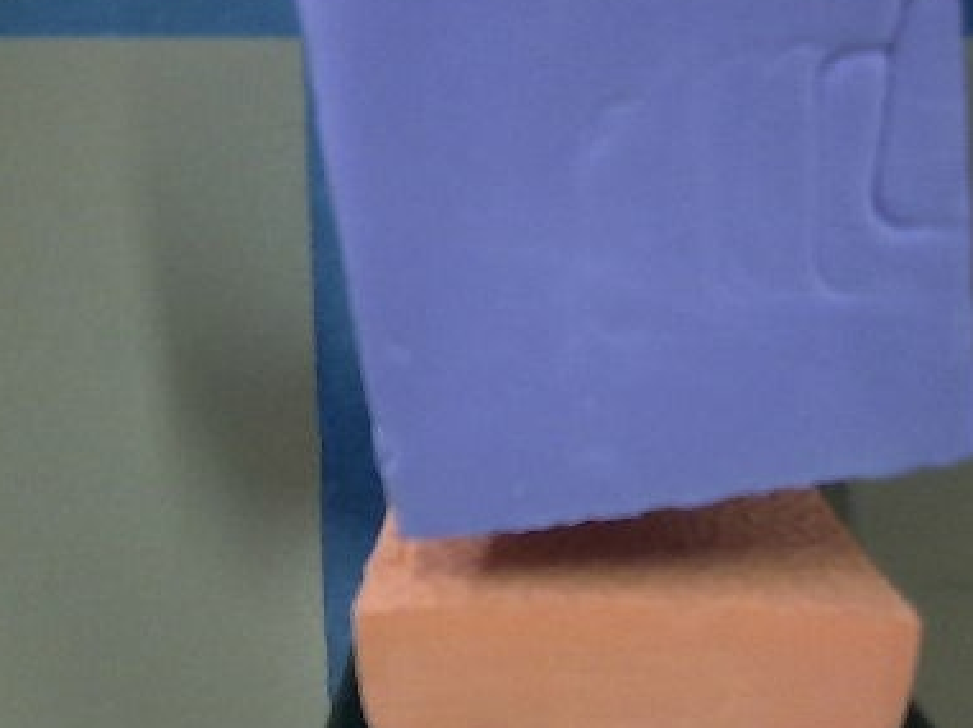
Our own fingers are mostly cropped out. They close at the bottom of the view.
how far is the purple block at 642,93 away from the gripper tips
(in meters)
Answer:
Straight-line range from the fingertips to the purple block at 642,93: 0.085m.
